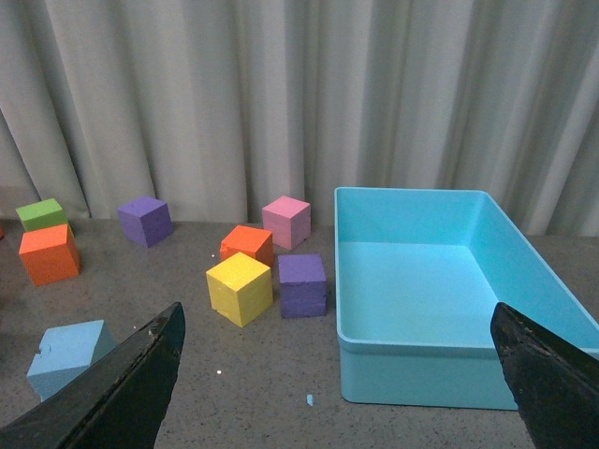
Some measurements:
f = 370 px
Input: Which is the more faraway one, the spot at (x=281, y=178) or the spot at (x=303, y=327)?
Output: The spot at (x=281, y=178)
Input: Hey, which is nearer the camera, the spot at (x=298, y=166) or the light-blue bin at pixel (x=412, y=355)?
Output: The light-blue bin at pixel (x=412, y=355)
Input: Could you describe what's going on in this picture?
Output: Several colourful blocks are scattered on a dark, speckled surface next to an empty light-blue bin. A grey curtain hangs across the background. Two dark, textured gripper fingers reach in from the bottom corners.
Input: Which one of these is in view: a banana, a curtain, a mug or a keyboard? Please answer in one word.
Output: Curtain
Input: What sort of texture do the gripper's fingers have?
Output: The dark fingers have a fine, ridged texture.
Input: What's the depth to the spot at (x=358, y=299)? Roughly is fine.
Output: Around 0.52 m
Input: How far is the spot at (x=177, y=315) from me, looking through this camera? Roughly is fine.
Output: Around 0.09 m
